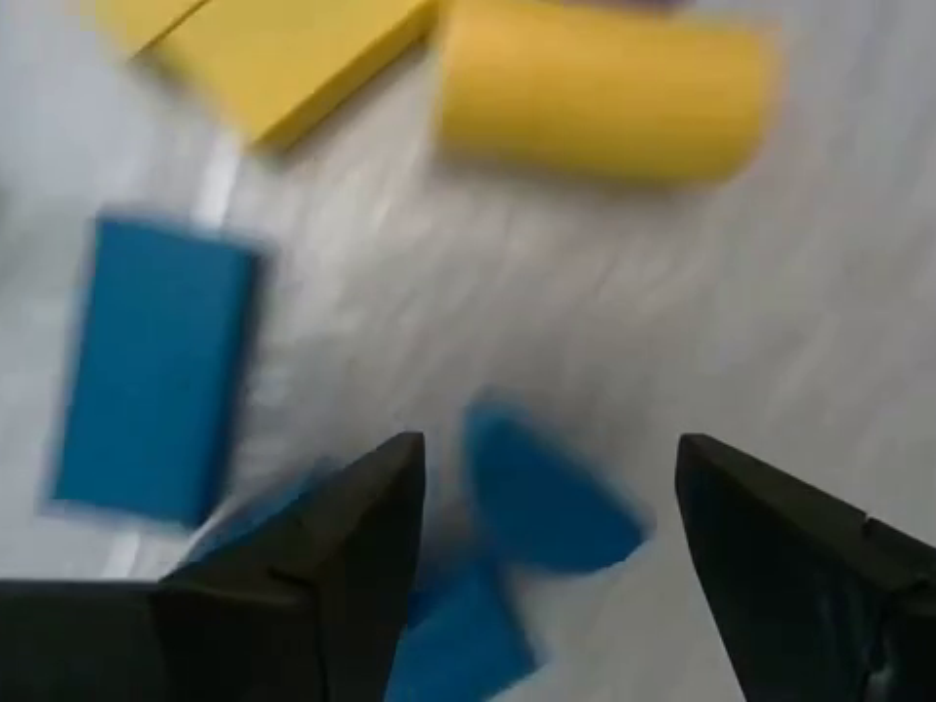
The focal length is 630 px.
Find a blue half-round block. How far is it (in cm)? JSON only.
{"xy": [562, 527], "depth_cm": 11.6}
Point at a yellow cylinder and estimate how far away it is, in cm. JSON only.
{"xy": [597, 90], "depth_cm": 11.1}
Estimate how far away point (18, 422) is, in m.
0.13
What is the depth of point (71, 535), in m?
0.14
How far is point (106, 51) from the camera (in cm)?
12.8
